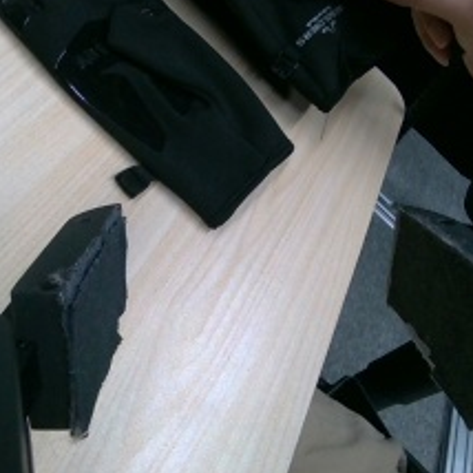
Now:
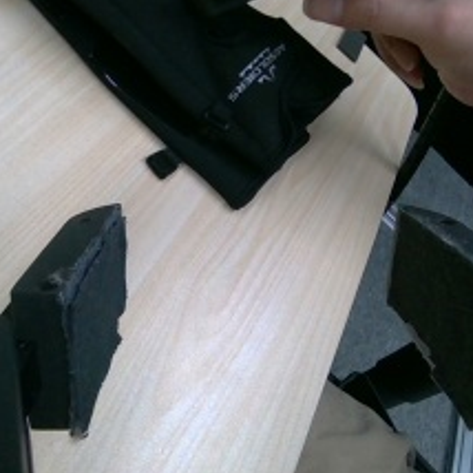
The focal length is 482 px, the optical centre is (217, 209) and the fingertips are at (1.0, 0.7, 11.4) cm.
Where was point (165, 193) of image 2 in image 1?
[136, 212]
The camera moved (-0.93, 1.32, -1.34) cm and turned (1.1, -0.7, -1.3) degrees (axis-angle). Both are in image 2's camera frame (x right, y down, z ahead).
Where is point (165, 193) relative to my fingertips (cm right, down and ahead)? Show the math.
Match in image 1: (136, 212)
Lens distortion: small
Corrected for the turn = (136, 212) rotated by (-1.1, 0.7, 1.3) degrees = (142, 219)
Shift in y = 219 - 193 = 26 px
Pixels from centre = 219 - 209 = 10 px
Depth = (focal length * move down - pixels from centre * move ahead) / shift = (482 * 1.32 - 10 * (-1.34)) / 26 = (636.24 - (-13.4)) / 26 = 649.64 / 26 = 25.0 cm
Right of the camera = (x - centre x) * depth / focal length = (165 - 217) * 25.0 / 482 = -2.7 cm
Down from the camera = (y - centre y) * depth / focal length = (193 - 209) * 25.0 / 482 = -0.8 cm
Offset = (right, down, depth) - fingertips = (-2.7, -0.8, 25.0) - (1.0, 0.7, 11.4) = (-3.7, -1.5, 13.6) cm
Between the fingers? no
